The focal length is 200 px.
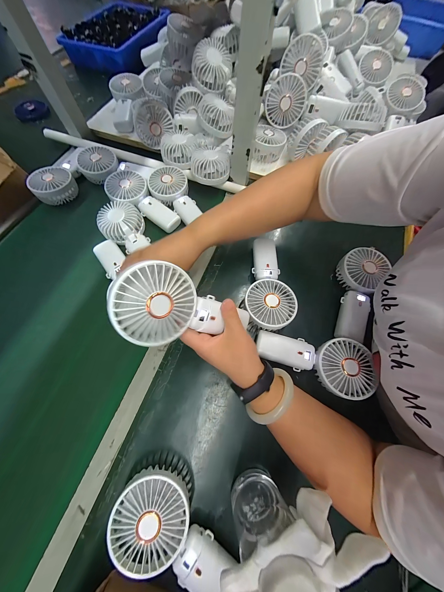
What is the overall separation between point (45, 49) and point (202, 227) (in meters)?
0.493

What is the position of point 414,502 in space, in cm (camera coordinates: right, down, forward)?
(17.1, 18.3, 17.4)

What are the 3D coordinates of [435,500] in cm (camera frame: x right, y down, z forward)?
(17.7, 17.0, 16.3)

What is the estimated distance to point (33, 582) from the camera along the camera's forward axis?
0.232 metres

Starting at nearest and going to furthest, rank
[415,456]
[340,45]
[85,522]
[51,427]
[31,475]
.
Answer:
1. [415,456]
2. [85,522]
3. [31,475]
4. [51,427]
5. [340,45]

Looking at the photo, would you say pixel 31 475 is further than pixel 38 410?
No

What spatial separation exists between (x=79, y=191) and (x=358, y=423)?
0.735m

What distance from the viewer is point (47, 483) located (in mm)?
286

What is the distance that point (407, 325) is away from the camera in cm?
21.4

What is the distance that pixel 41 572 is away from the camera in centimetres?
23.4

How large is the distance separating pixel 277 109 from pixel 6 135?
0.762m

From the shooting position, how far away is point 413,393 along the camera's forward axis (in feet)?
0.633

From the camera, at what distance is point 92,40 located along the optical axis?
61.3 centimetres

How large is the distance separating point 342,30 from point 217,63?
38.1 centimetres

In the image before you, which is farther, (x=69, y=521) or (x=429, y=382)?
(x=69, y=521)

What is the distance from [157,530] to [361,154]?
0.501 m

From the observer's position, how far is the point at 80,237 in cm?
46.0

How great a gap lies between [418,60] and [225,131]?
3.013ft

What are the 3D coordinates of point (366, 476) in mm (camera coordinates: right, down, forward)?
(157, 196, 212)

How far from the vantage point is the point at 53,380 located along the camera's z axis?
1.141 ft

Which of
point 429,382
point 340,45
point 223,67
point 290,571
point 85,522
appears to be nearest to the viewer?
point 290,571

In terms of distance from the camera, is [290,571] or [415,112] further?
[415,112]

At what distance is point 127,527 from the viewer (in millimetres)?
220
